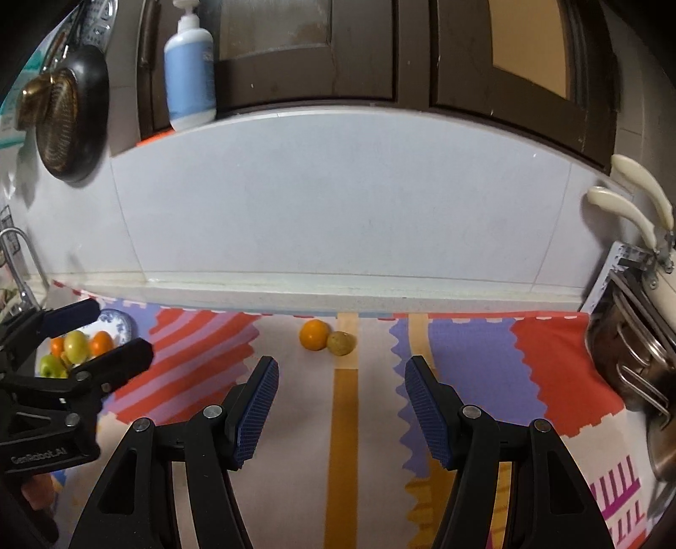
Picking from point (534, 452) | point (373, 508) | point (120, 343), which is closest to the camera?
point (534, 452)

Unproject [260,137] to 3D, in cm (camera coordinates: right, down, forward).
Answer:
(-8.0, -15.0, 21.5)

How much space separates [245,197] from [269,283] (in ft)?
0.37

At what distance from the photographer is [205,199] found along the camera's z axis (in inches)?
10.08

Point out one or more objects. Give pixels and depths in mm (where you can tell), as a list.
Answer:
- tap [23, 290]
- small yellow-green fruit [340, 343]: 278 mm
- blue soap bottle [189, 80]
- dark pan [70, 114]
- plate [119, 323]: 297 mm

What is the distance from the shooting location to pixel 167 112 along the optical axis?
0.779 feet

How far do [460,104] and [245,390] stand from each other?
345 mm

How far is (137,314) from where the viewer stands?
0.32m

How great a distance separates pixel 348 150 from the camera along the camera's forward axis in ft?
0.73

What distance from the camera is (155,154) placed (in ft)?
0.71

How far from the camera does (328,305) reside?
0.32 m

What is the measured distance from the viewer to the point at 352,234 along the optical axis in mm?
279

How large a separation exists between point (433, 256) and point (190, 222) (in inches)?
11.67

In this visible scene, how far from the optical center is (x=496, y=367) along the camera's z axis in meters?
0.26

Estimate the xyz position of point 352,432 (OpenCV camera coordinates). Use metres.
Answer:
(0.010, 0.131, 0.215)

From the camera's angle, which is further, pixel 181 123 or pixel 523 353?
pixel 523 353

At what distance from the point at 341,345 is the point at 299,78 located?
0.32 m

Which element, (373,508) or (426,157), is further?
(426,157)
